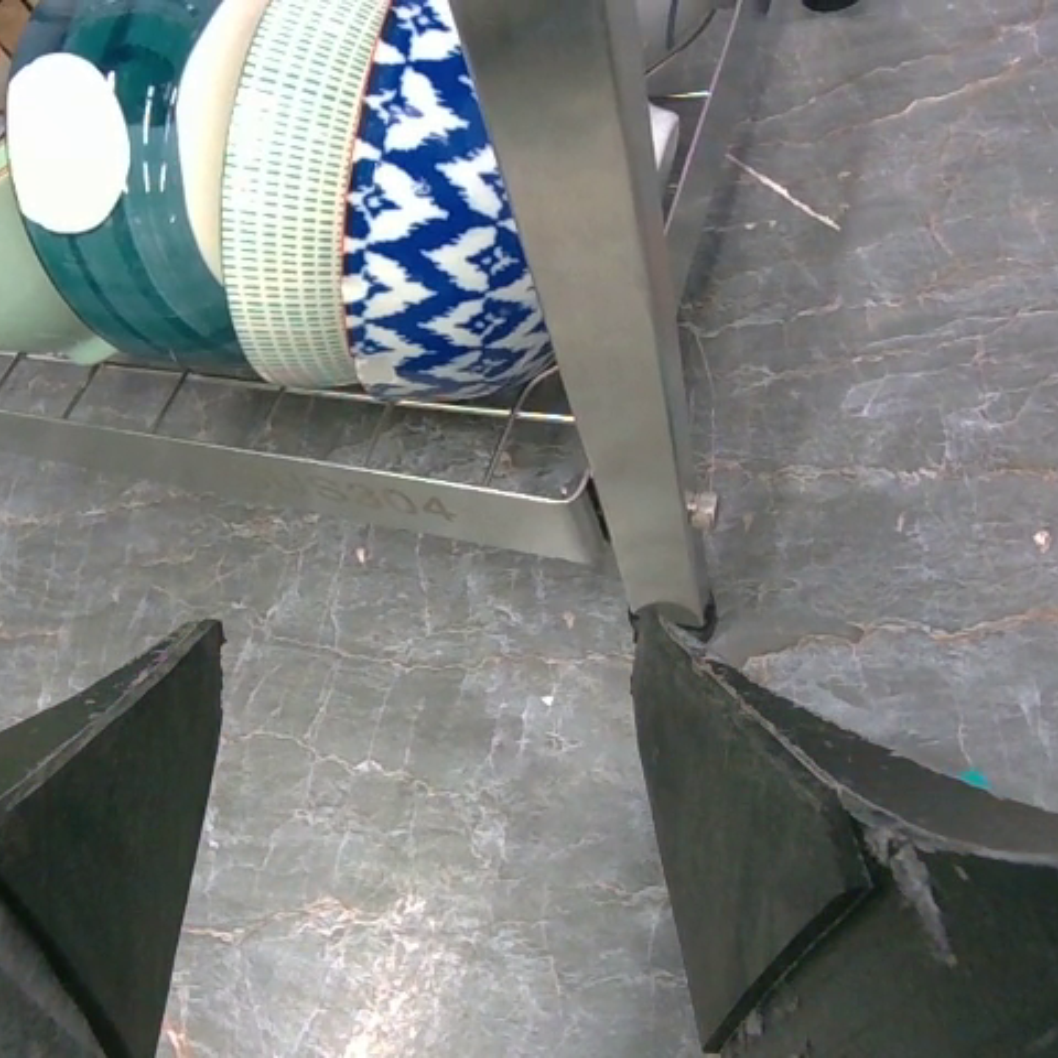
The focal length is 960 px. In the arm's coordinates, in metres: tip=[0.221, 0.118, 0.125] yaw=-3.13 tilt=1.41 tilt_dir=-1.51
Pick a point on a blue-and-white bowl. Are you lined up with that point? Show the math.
Blue-and-white bowl: pixel (444, 221)
Going straight down, the gripper lands at: (576, 811)
Gap right in the image: about 0.004 m
Gap up in the image: about 0.090 m
Image right, in the arm's axes = (cos(yaw), sin(yaw)) = (cos(-3.13), sin(-3.13)) = (-1.000, -0.012)
Image up, in the arm's axes = (-sin(yaw), cos(yaw)) = (0.012, -1.000)
Move = gap right * image right + gap up * image up = 0.004 * (-1.000, -0.012) + 0.090 * (0.012, -1.000) = (-0.003, -0.090) m
Goal = tip + move = (0.221, 0.118) + (-0.003, -0.090) = (0.218, 0.028) m
Distance to move = sqrt((-0.003)^2 + (-0.090)^2) = 0.090 m
Lined up (within 0.02 m)? 0.090 >= 0.02, so no
